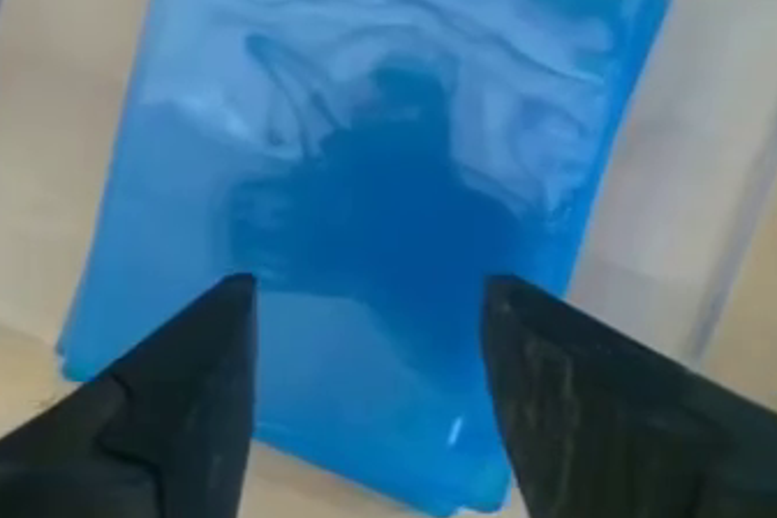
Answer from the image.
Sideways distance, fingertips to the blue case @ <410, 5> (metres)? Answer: right: 0.02 metres
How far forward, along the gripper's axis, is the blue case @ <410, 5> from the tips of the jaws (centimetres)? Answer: 11 centimetres
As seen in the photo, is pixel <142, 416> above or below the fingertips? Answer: below
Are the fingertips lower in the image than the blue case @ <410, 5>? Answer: yes
